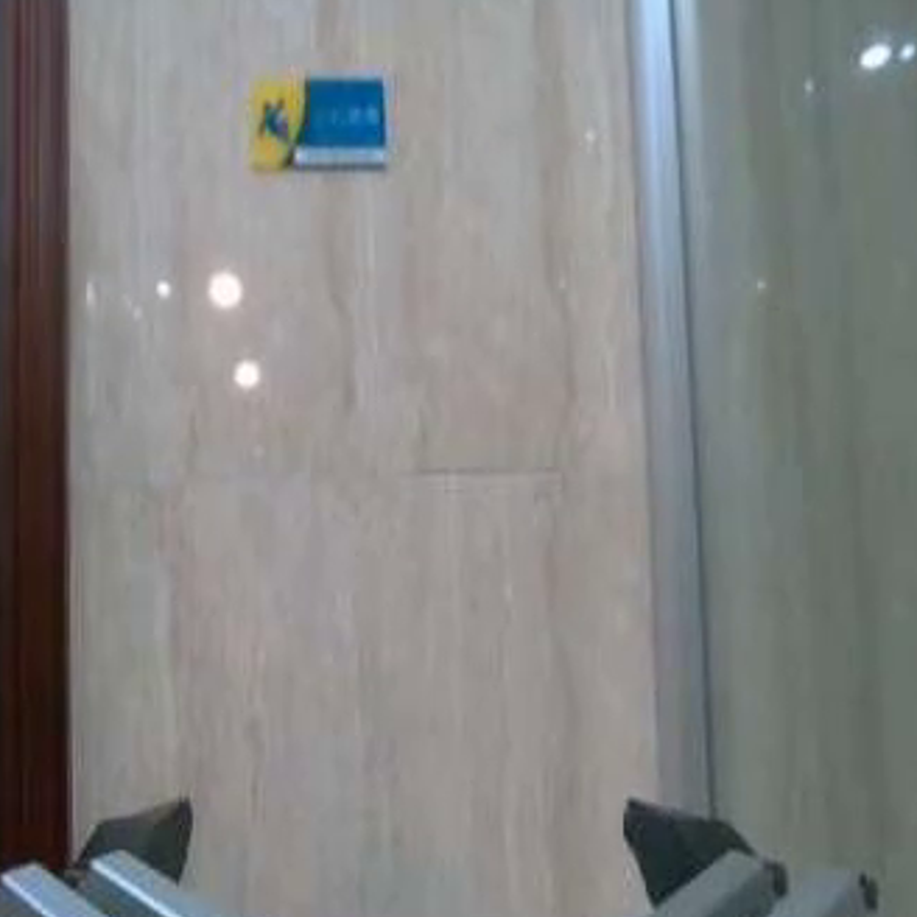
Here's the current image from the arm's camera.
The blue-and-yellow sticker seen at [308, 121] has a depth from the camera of 0.807 m.
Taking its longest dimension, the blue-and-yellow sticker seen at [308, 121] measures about 0.120 m.
